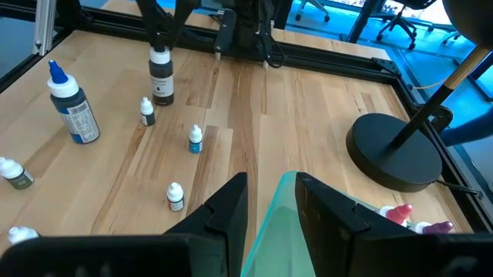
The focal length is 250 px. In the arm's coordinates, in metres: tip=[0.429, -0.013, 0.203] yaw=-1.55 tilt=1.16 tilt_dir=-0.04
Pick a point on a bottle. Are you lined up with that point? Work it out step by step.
Bottle: pixel (160, 76)
Going straight down, the gripper lands: below the image
Offset right in the image: about -0.132 m
Offset up in the image: about 0.276 m
Image right, in the arm's axes = (cos(yaw), sin(yaw)) = (cos(-1.55), sin(-1.55)) = (0.021, -1.000)
Image up, in the arm's axes = (-sin(yaw), cos(yaw)) = (1.000, 0.021)
Move = offset right * image right + offset up * image up = -0.132 * (0.021, -1.000) + 0.276 * (1.000, 0.021) = (0.273, 0.138) m
New position = tip + move = (0.429, -0.013) + (0.273, 0.138) = (0.702, 0.125) m
Length of the move = sqrt(0.273^2 + 0.138^2) = 0.306 m
Lined up (within 0.02 m)? 0.306 >= 0.02, so no
